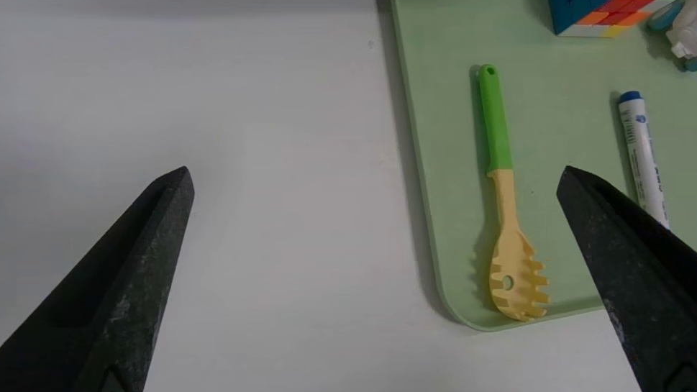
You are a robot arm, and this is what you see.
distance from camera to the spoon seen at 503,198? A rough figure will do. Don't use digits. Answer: Thirty-one centimetres
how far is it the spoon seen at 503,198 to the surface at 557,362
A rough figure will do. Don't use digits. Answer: Twelve centimetres
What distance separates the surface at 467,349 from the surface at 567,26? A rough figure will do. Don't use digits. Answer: Twenty-five centimetres
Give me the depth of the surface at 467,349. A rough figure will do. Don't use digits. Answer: Thirty centimetres
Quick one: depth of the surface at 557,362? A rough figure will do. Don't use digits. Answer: Thirty-two centimetres
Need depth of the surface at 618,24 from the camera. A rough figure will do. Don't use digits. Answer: Thirty-five centimetres
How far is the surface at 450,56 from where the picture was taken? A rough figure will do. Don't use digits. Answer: Thirty-three centimetres
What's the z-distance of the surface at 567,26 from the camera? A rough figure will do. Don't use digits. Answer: Thirty-five centimetres
